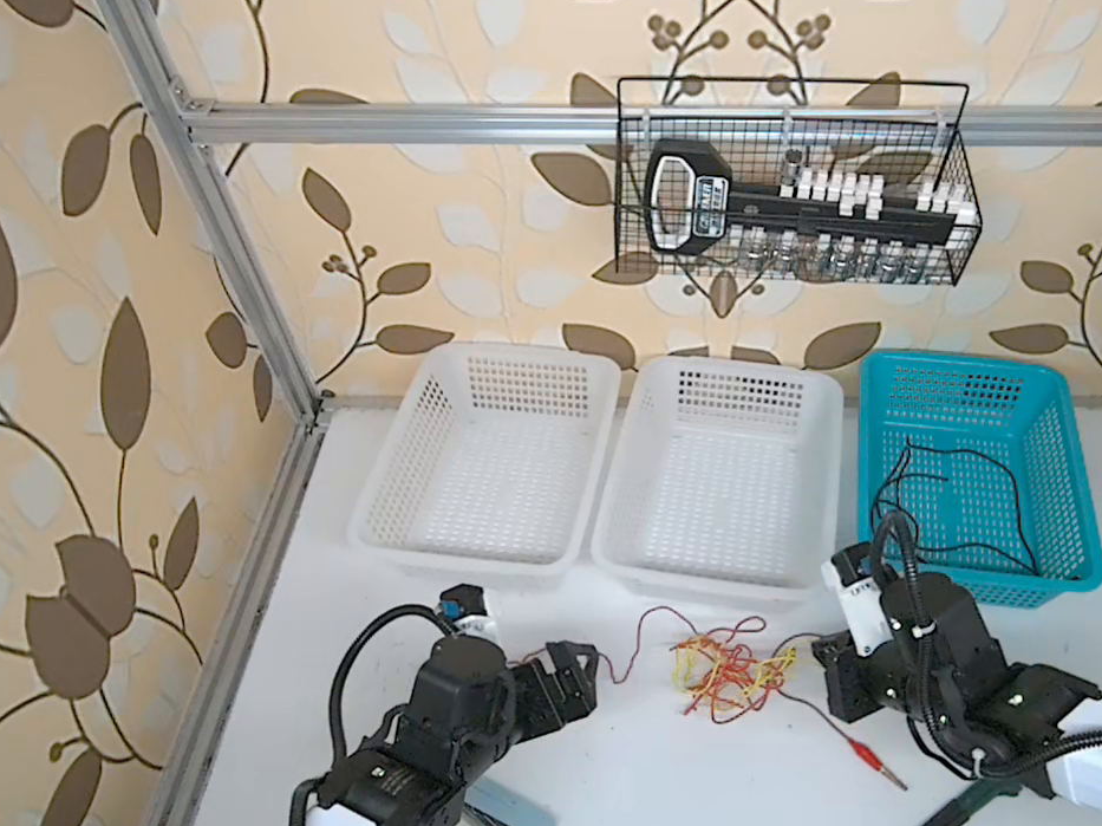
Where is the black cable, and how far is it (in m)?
(886, 494), 1.112 m
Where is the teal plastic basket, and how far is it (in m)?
(998, 449), 1.166 m
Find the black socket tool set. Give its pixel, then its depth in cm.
(696, 205), 85.7 cm
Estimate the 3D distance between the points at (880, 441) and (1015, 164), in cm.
37.6
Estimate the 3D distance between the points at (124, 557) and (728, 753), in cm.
64.4
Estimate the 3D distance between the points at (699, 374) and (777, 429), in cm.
12.9
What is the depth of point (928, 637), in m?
0.631
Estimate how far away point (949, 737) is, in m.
0.629
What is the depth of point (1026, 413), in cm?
113.7
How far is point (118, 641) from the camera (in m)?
0.866
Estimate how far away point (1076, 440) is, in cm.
104.9
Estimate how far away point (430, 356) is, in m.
1.145
